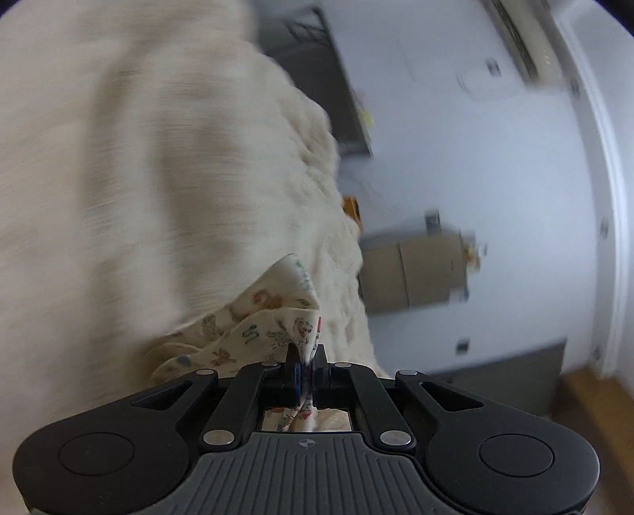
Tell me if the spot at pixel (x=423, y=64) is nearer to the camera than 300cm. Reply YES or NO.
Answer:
YES
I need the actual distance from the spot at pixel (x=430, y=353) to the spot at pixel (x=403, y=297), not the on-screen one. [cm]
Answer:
75.2cm
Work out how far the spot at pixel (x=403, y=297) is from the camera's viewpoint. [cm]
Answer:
157.7cm
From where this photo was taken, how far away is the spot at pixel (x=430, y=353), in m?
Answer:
2.044m
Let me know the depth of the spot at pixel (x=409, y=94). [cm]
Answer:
157.0cm
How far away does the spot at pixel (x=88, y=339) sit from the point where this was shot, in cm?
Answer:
18.3cm
